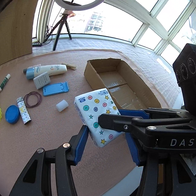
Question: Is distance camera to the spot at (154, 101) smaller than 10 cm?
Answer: No.

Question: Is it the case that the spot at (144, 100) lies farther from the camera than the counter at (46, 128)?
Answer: Yes.

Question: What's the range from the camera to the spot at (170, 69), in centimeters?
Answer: 108.7

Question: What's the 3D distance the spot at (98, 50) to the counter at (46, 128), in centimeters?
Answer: 47.1

